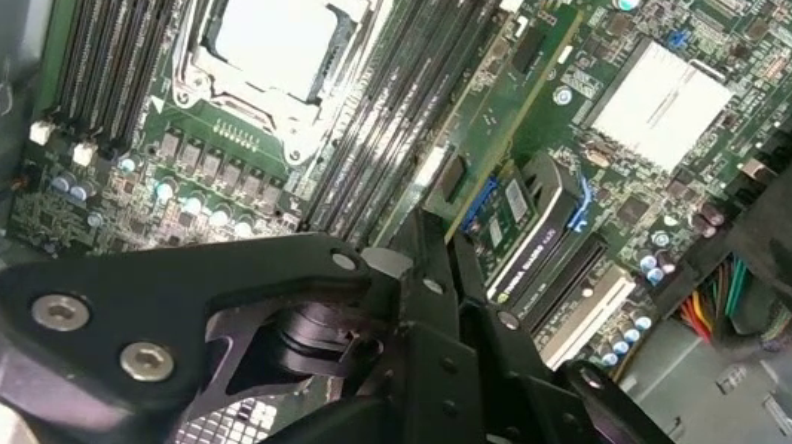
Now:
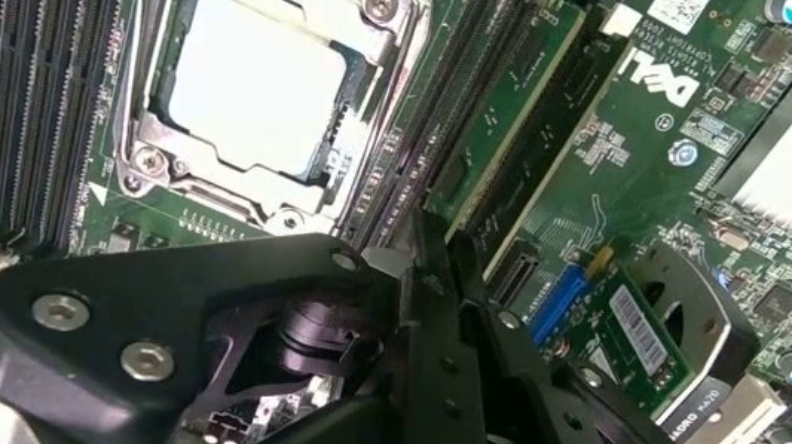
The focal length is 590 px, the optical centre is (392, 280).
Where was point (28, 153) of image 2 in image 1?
[112, 71]
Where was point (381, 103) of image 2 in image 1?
[359, 49]
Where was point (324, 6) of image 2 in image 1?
out of view
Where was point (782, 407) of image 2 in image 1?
[632, 284]
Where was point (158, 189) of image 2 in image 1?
[201, 102]
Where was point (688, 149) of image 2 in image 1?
[566, 93]
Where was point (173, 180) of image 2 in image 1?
[213, 96]
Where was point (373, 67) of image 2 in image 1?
[355, 24]
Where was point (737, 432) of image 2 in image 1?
[603, 303]
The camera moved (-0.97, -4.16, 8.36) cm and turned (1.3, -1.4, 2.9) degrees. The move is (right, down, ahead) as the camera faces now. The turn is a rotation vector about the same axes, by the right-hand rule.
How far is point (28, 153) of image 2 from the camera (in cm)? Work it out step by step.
In image 1: (112, 71)
Lens distortion: small
Corrected for the turn = (112, 71) rotated by (-1.3, 1.4, -2.9) degrees = (122, 102)
Shift in x = 122 − 28 = 94 px
Pixels from centre = 122 − 392 = -270 px
Depth = (focal length × move right − pixels from centre × move ahead) / shift = (590 × (-0.97) − (-270) × 8.36) / 94 = (-572.3 − (-2257.2)) / 94 = 1684.9 / 94 = 17.9 cm
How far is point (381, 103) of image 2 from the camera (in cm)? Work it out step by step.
In image 1: (359, 49)
Lens distortion: small
Corrected for the turn = (359, 49) rotated by (-1.3, 1.4, -2.9) degrees = (362, 66)
Shift in y = 66 − 103 = -37 px
Pixels from centre = 66 − 280 = -214 px
Depth = (focal length × move down − pixels from centre × move ahead) / shift = (590 × (-4.16) − (-214) × 8.36) / (-37) = (-2454.4 − (-1789.04)) / (-37) = -665.36 / (-37) = 18.0 cm
